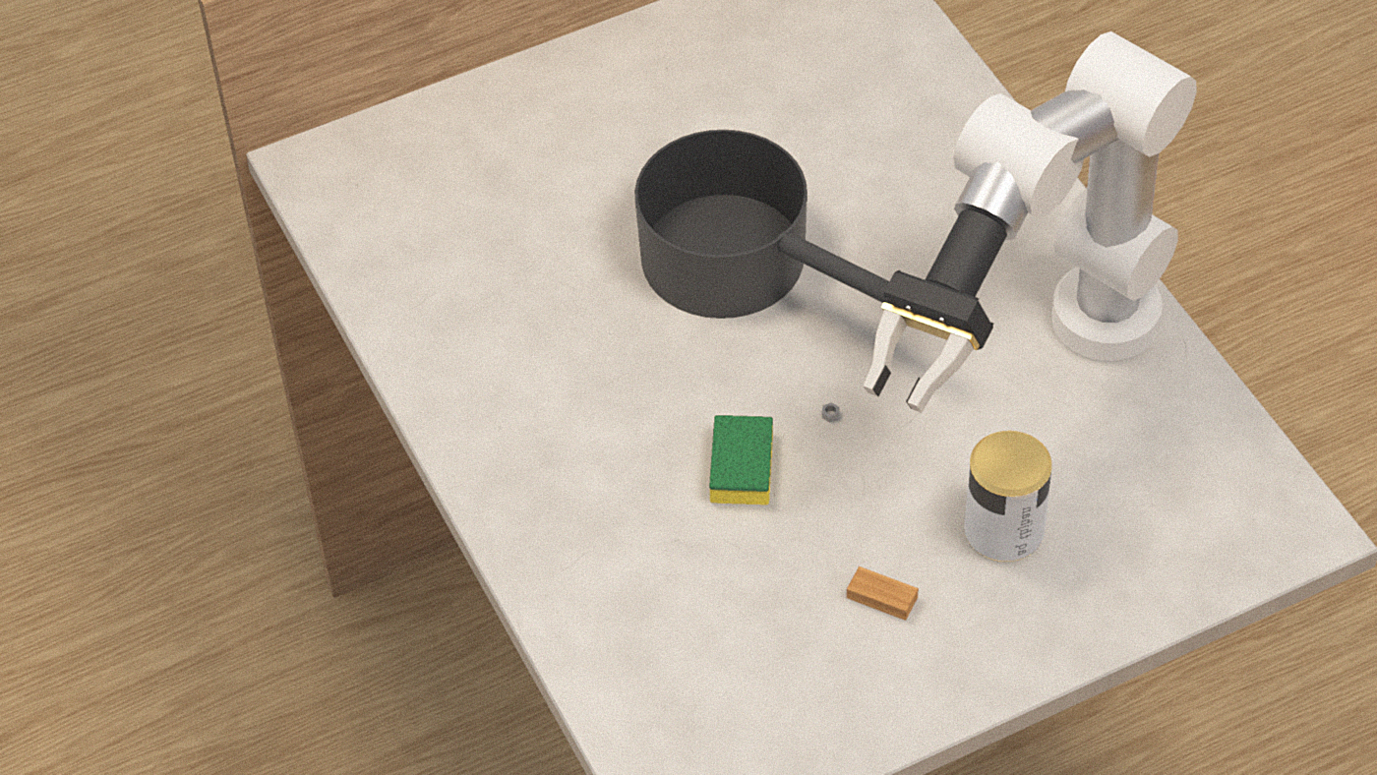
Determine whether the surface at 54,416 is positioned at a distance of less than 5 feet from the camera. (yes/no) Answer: No
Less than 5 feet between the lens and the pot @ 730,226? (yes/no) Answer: No
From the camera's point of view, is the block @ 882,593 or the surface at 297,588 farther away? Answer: The surface at 297,588
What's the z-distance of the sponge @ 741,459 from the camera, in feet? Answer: 8.9 feet
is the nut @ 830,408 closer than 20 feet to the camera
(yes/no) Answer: Yes
